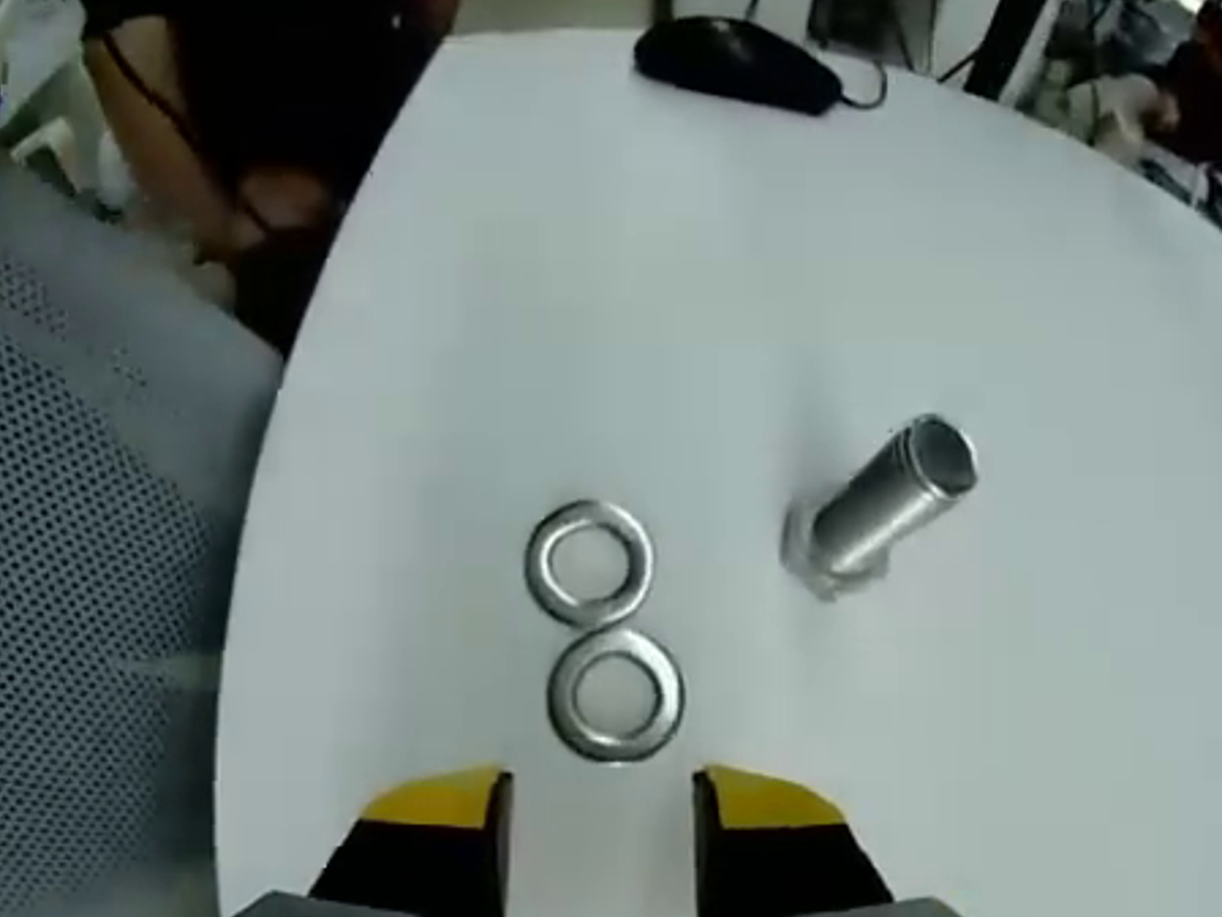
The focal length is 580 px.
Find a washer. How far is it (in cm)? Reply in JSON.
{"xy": [613, 749], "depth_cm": 14.5}
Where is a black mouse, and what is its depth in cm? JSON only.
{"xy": [711, 55], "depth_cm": 22.2}
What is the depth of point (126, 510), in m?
0.144
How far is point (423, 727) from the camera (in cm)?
15.0
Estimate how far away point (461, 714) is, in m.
0.151
